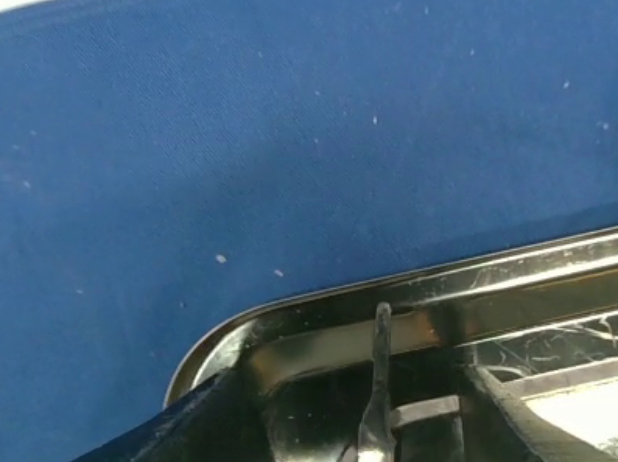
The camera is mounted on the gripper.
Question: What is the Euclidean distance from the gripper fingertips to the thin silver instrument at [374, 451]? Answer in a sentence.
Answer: The straight-line distance between the gripper tips and the thin silver instrument at [374, 451] is 2.4 centimetres.

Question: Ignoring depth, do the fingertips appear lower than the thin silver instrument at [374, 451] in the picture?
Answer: No.

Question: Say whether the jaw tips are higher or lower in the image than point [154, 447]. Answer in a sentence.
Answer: The jaw tips are higher in the image.

